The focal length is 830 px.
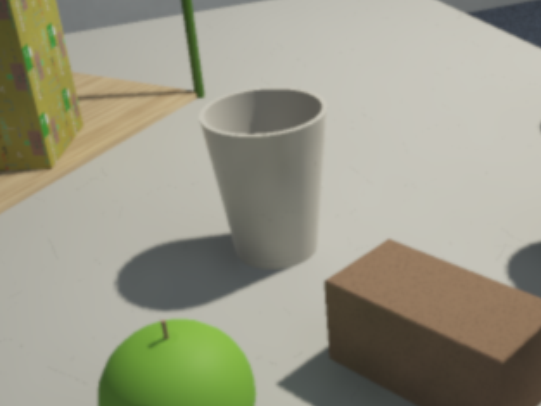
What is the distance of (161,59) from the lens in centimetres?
98.6

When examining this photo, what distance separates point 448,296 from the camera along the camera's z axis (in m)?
0.423

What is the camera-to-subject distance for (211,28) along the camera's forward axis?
108.1 cm

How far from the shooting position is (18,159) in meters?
0.724

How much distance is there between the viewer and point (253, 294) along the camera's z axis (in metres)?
0.539

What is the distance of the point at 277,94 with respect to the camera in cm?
57.4

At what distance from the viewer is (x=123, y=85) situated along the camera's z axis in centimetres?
89.9
